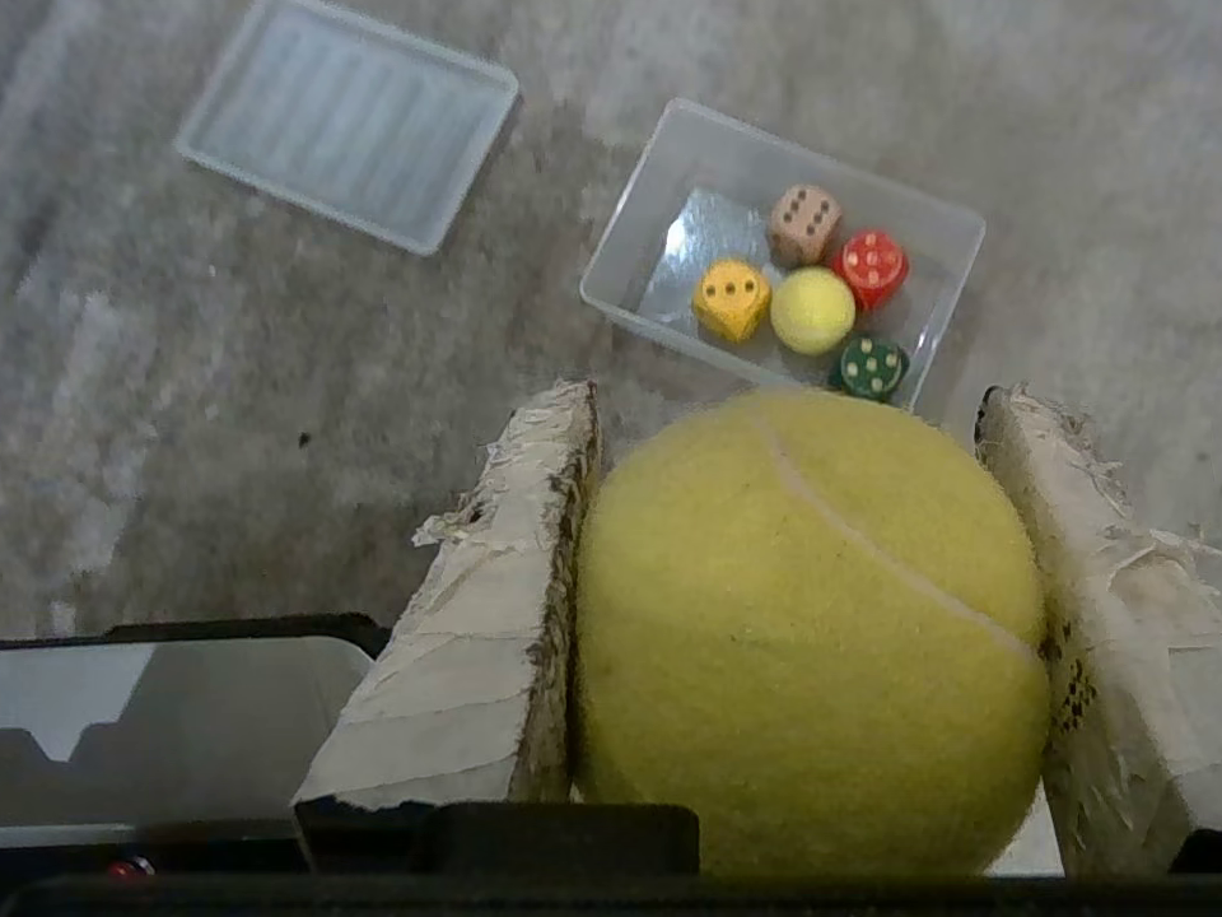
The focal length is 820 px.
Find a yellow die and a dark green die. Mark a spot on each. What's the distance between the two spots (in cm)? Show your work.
Yellow die: pixel (733, 291), depth: about 62.7 cm
Dark green die: pixel (868, 371), depth: about 61.2 cm
Difference across the image: about 11.9 cm
Depth difference = 62.7 - 61.2 = 1.5 cm
Straight-line distance = sqrt(difference across the image^2 + depth difference^2) = sqrt(11.9^2 + 1.5^2) = 12.0 cm
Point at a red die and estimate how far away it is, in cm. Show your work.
Location: (868, 263)
Opposite edges: (845, 243), (893, 291)
Size in pixels = sqrt((893 - 845)^2 + (291 - 243)^2) = 68 px
Physical size: about 5.2 cm
Depth = focal length * physical size / size in pixels = 820 * 5.2 / 68 = 62.7 cm
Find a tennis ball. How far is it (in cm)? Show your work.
Location: (812, 307)
Opposite edges: (781, 341), (841, 280)
Size in pixels = sqrt((841 - 781)^2 + (341 - 280)^2) = 86 px
Physical size: about 6.4 cm
Depth = focal length * physical size / size in pixels = 820 * 6.4 / 86 = 61.0 cm
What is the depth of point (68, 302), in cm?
71.8
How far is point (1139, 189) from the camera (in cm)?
67.9
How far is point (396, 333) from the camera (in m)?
0.69
